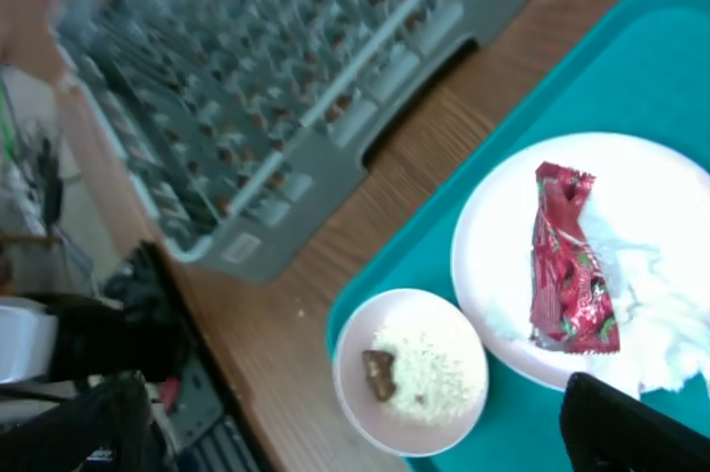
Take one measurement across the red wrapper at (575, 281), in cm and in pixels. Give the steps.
Physical size ≈ 12.3 cm
Endpoints: (575, 171), (575, 352)
Size in the image = 352 - 171 = 181 px
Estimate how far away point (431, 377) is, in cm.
33.0
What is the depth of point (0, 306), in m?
0.312
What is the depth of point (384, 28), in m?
0.311
